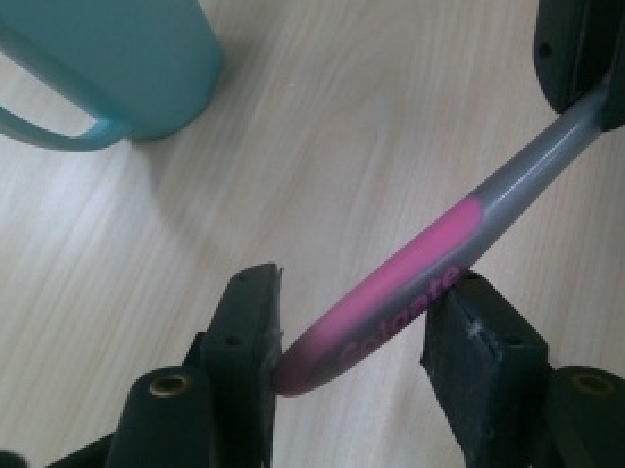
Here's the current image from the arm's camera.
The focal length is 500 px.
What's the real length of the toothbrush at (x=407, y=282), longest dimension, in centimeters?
Approximately 7.3 centimeters.
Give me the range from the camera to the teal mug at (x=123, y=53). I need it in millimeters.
200 millimeters.
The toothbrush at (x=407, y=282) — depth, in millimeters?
Looks like 73 millimeters.
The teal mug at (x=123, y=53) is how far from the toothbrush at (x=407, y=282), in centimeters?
The distance is about 18.0 centimeters.
